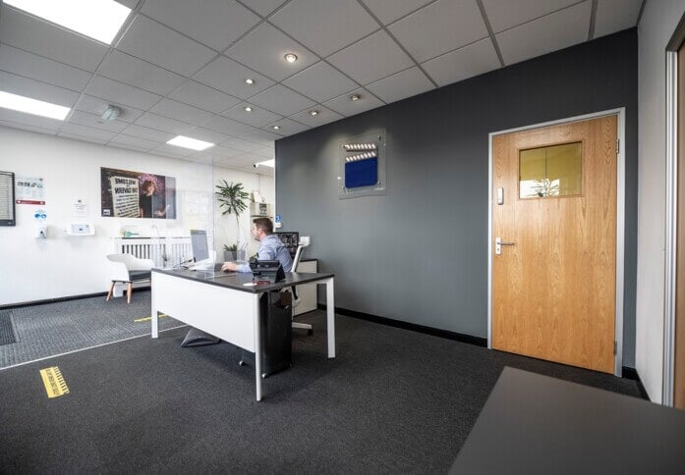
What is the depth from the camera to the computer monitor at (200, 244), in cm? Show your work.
Edge pixels: (198, 229), (201, 261)
True span across the view ≈ 32.4 cm
Span in pixels = √((201 - 198)² + (261 - 229)²) = 32 px
Focal length ≈ 290 px
Depth = focal length · true span / span in pixels = 290 · 32.4 / 32 = 293.6 cm
